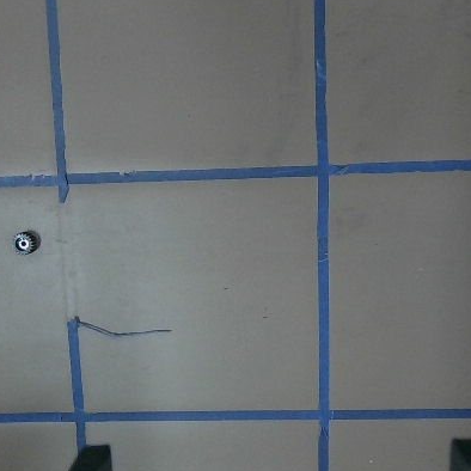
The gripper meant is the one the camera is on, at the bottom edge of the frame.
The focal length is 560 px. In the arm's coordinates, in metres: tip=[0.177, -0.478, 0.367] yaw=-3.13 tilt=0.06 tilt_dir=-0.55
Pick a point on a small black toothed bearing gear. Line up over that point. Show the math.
Small black toothed bearing gear: at (28, 239)
Where the gripper would land: (270, 283)
Gap right in the image: about -0.231 m
Gap up in the image: about 0.049 m
Image right, in the arm's axes = (cos(yaw), sin(yaw)) = (cos(-3.13), sin(-3.13)) = (-1.000, -0.012)
Image up, in the arm's axes = (-sin(yaw), cos(yaw)) = (0.012, -1.000)
Move = gap right * image right + gap up * image up = -0.231 * (-1.000, -0.012) + 0.049 * (0.012, -1.000) = (0.232, -0.046) m
Target = tip + move = (0.177, -0.478) + (0.232, -0.046) = (0.409, -0.524) m
Distance to move = sqrt(0.232^2 + (-0.046)^2) = 0.237 m
Lined up already (within 0.02 m)? 0.237 >= 0.02, so no
